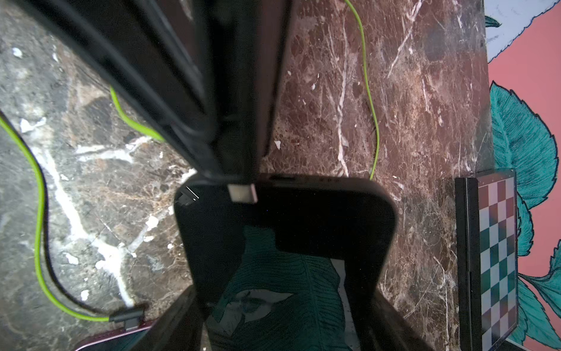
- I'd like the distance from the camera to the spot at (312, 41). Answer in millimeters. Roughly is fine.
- 208 millimetres
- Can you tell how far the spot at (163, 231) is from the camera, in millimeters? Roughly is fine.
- 150 millimetres
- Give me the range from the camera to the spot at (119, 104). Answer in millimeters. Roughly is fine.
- 138 millimetres
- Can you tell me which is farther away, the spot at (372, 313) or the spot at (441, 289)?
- the spot at (441, 289)
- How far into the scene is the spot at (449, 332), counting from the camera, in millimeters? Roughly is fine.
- 333 millimetres
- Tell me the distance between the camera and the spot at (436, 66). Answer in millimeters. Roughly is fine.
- 304 millimetres
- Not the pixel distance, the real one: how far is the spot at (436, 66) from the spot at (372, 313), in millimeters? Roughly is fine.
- 364 millimetres
